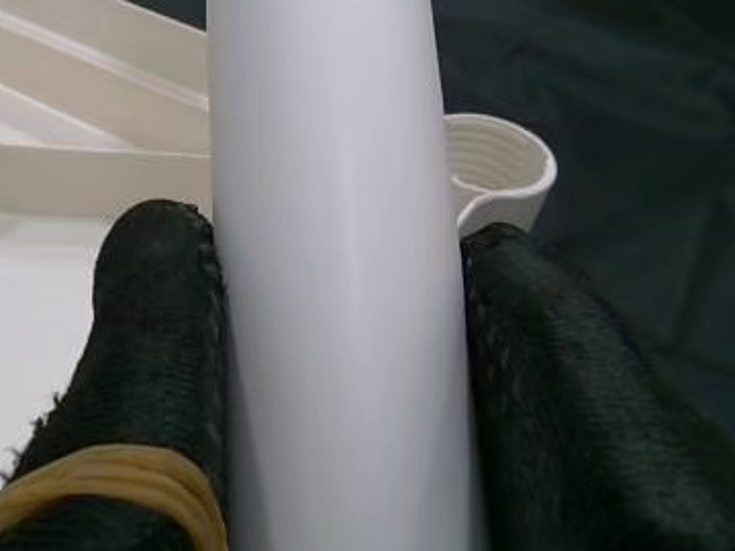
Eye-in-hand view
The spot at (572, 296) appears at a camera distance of 8 centimeters.
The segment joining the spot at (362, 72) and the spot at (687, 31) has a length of 47 centimeters.
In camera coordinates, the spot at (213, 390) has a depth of 7 centimeters.
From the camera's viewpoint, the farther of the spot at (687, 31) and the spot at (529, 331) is the spot at (687, 31).
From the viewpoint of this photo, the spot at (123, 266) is 8 centimeters away.
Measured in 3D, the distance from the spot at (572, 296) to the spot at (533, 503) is 2 centimeters.
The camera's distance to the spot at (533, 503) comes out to 7 centimeters.
